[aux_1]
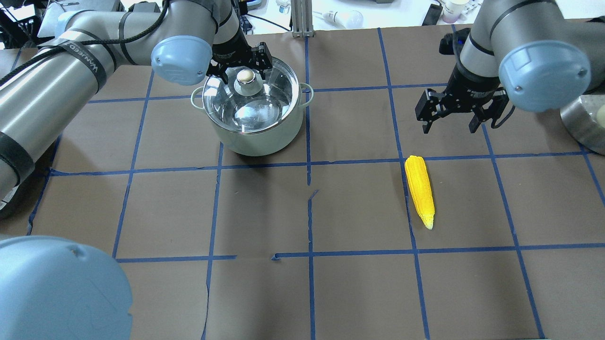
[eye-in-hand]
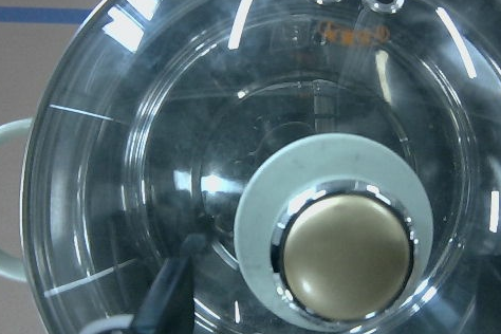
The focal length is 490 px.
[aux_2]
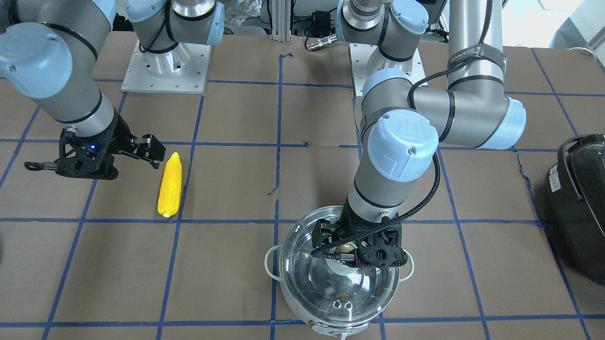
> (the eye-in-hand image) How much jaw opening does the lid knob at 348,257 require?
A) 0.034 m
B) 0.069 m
A
